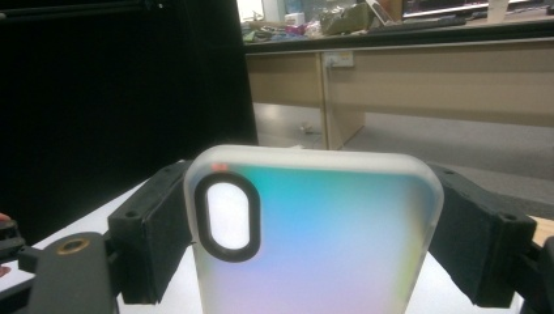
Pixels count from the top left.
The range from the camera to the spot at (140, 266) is 3 inches.
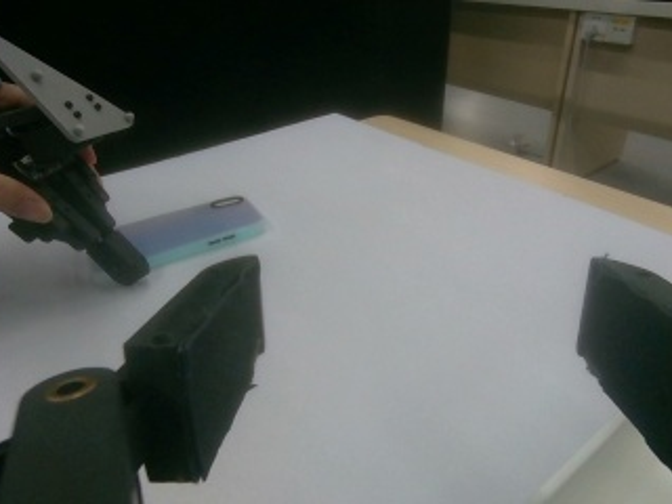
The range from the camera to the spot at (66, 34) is 30 inches.
